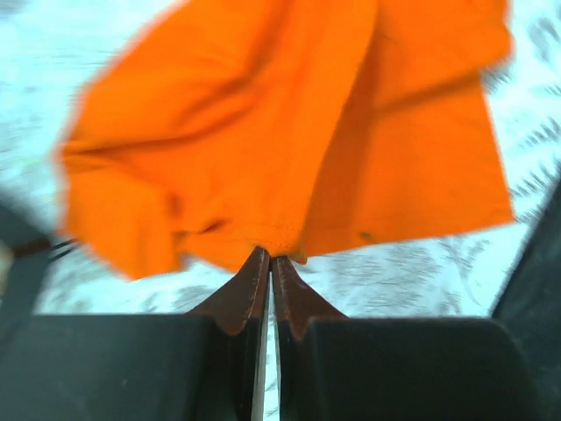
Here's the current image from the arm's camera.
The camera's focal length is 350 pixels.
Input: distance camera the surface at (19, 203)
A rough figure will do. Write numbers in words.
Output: thirty-six centimetres
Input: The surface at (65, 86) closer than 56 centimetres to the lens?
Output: yes
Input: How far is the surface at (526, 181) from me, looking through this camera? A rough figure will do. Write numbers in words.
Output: twenty-four centimetres
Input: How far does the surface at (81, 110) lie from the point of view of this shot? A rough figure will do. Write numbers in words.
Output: twenty-eight centimetres
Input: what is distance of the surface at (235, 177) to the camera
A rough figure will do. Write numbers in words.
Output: twenty-eight centimetres
